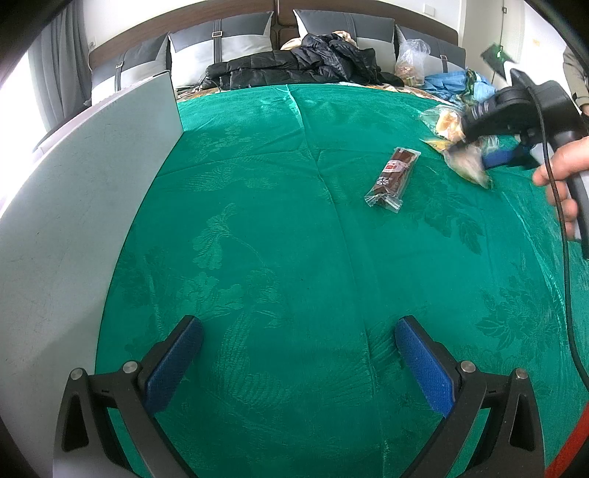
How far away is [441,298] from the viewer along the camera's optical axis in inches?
4.65

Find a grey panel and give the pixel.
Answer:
(74, 205)

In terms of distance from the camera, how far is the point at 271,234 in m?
0.147

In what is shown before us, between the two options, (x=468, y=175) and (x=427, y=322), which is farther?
(x=468, y=175)

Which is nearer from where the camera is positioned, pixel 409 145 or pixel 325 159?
pixel 325 159

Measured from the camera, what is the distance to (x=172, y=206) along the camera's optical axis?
166 millimetres

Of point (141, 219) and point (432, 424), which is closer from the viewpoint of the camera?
point (432, 424)

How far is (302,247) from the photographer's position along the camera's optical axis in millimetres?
141

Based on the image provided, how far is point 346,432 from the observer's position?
79 mm

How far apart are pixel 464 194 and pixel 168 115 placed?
13.71 inches

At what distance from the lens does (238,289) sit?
12.4 cm

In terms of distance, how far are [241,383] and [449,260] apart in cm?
15.1

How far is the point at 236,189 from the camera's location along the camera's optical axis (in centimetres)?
17.5

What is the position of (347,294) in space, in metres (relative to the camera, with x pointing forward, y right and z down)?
(0.122, 0.028, 0.023)

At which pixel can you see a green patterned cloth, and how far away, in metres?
(279, 228), 0.150 metres

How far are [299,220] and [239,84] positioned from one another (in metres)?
0.786

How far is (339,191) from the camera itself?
6.81 inches

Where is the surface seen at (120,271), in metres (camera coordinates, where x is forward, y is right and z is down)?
(0.129, -0.128, 0.014)

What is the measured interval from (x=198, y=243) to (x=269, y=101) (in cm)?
31.3
